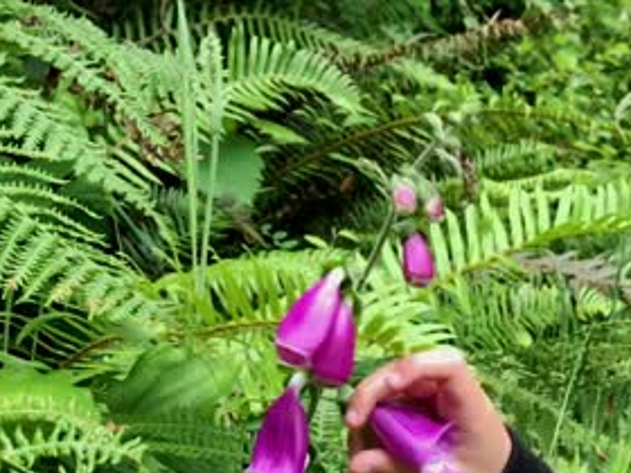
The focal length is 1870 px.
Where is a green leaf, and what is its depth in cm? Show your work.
Location: (172, 384)
Edge pixels: (116, 395), (237, 370)
Size in pixels = √((237 − 116)² + (395 − 370)²) = 124 px
True size ≈ 8.2 cm
Distance = focal length × true size / size in pixels = 1870 × 8.2 / 124 = 123.7 cm
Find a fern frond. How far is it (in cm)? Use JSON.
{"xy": [548, 224], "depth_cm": 165.4}
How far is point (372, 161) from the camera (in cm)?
205.2
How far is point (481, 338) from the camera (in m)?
1.72
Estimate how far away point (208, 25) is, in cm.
214.6
